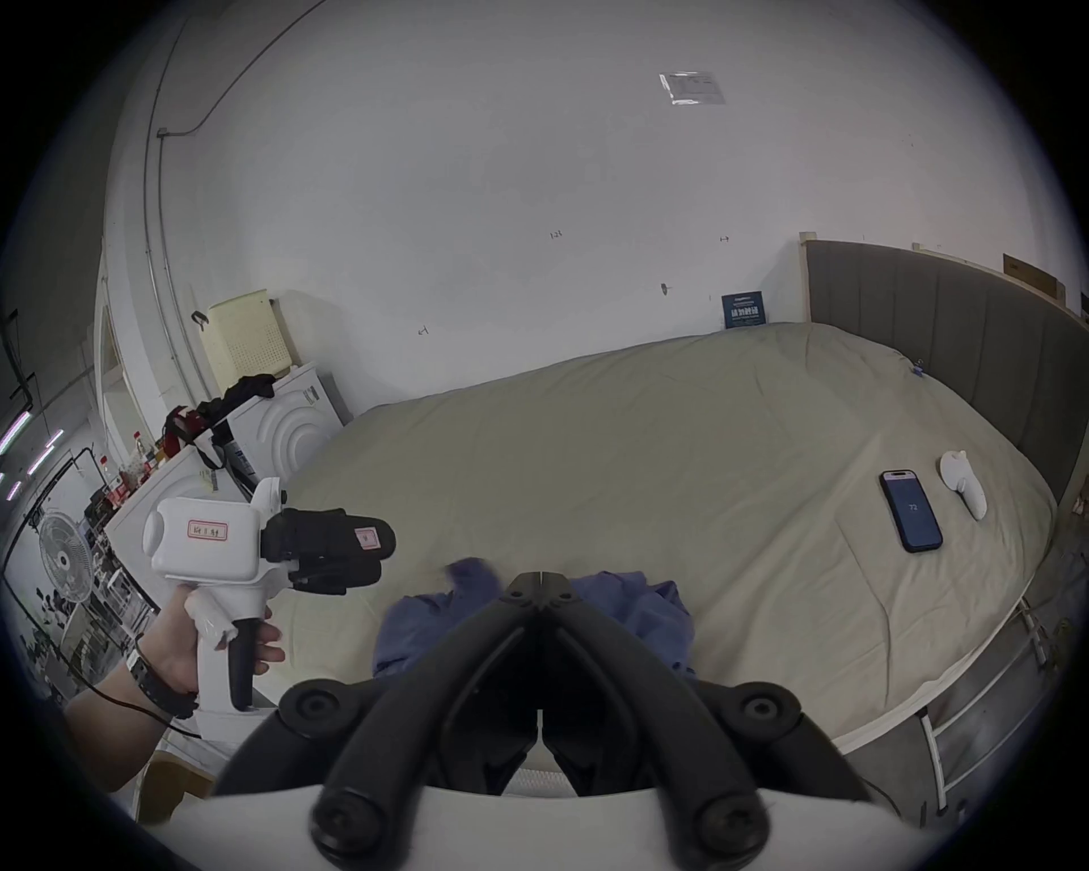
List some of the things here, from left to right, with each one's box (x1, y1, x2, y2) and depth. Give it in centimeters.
white washing machine: [226, 362, 342, 484], 102.2 cm
dark blue box: [721, 291, 767, 328], 102.9 cm

